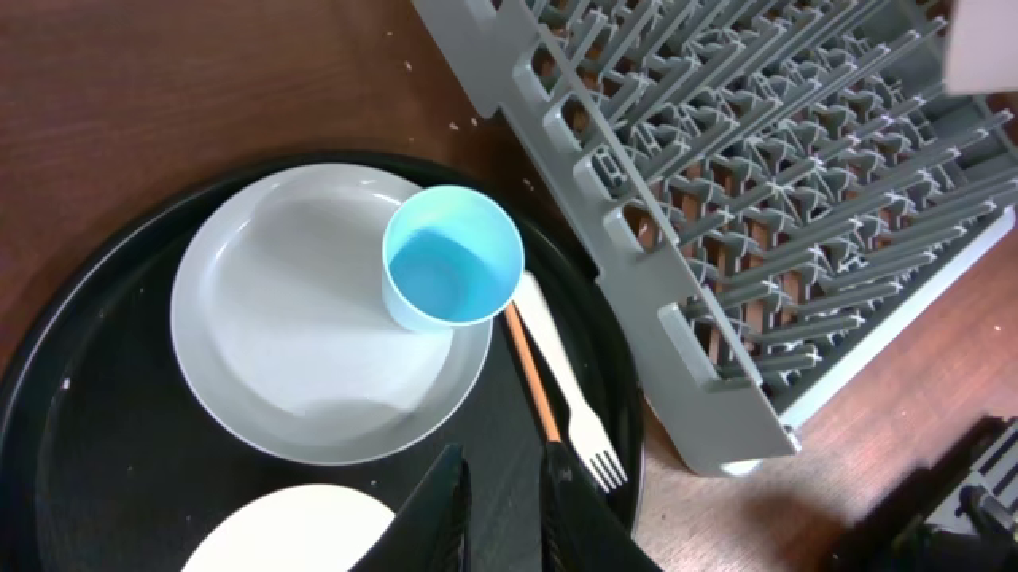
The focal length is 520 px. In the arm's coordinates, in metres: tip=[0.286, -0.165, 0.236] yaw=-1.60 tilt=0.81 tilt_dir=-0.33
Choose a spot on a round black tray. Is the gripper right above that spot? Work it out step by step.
Round black tray: at (124, 471)
Going straight down, the gripper lands at: (390, 456)
Offset right in the picture ~ -0.138 m
Offset up in the picture ~ -0.010 m
Picture right, in the arm's axes = (cos(yaw), sin(yaw)) = (cos(-1.60), sin(-1.60)) = (-0.029, -1.000)
Picture up, in the arm's axes = (-sin(yaw), cos(yaw)) = (1.000, -0.029)
Move = offset right * picture right + offset up * picture up = -0.138 * (-0.029, -1.000) + (-0.010) * (1.000, -0.029) = (-0.006, 0.138) m
Target = tip + move = (0.286, -0.165) + (-0.006, 0.138) = (0.280, -0.027) m
Distance to move = sqrt((-0.006)**2 + 0.138**2) = 0.138 m
Lined up (within 0.02 m)? 0.138 >= 0.02, so no
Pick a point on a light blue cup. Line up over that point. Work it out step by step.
Light blue cup: at (450, 243)
Going straight down, the gripper lands at: (390, 456)
Offset right in the picture ~ 0.026 m
Offset up in the picture ~ 0.132 m
Picture right, in the arm's axes = (cos(yaw), sin(yaw)) = (cos(-1.60), sin(-1.60)) = (-0.029, -1.000)
Picture up, in the arm's axes = (-sin(yaw), cos(yaw)) = (1.000, -0.029)
Move = offset right * picture right + offset up * picture up = 0.026 * (-0.029, -1.000) + 0.132 * (1.000, -0.029) = (0.131, -0.030) m
Target = tip + move = (0.286, -0.165) + (0.131, -0.030) = (0.417, -0.195) m
Distance to move = sqrt(0.131**2 + (-0.030)**2) = 0.134 m
Already lined up (within 0.02 m)? 0.134 >= 0.02, so no
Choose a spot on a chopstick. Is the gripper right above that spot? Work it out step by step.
Chopstick: at (514, 323)
Going straight down, the gripper lands at: (390, 456)
Offset right in the picture ~ 0.079 m
Offset up in the picture ~ 0.089 m
Picture right, in the arm's axes = (cos(yaw), sin(yaw)) = (cos(-1.60), sin(-1.60)) = (-0.029, -1.000)
Picture up, in the arm's axes = (-sin(yaw), cos(yaw)) = (1.000, -0.029)
Move = offset right * picture right + offset up * picture up = 0.079 * (-0.029, -1.000) + 0.089 * (1.000, -0.029) = (0.087, -0.082) m
Target = tip + move = (0.286, -0.165) + (0.087, -0.082) = (0.373, -0.247) m
Distance to move = sqrt(0.087**2 + (-0.082)**2) = 0.120 m
Lined up (within 0.02 m)? 0.120 >= 0.02, so no
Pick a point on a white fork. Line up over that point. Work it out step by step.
White fork: at (589, 437)
Going straight down, the gripper lands at: (390, 456)
Offset right in the picture ~ 0.134 m
Offset up in the picture ~ 0.014 m
Picture right, in the arm's axes = (cos(yaw), sin(yaw)) = (cos(-1.60), sin(-1.60)) = (-0.029, -1.000)
Picture up, in the arm's axes = (-sin(yaw), cos(yaw)) = (1.000, -0.029)
Move = offset right * picture right + offset up * picture up = 0.134 * (-0.029, -1.000) + 0.014 * (1.000, -0.029) = (0.010, -0.134) m
Target = tip + move = (0.286, -0.165) + (0.010, -0.134) = (0.296, -0.299) m
Distance to move = sqrt(0.010**2 + (-0.134)**2) = 0.134 m
Already lined up (within 0.02 m)? 0.134 >= 0.02, so no
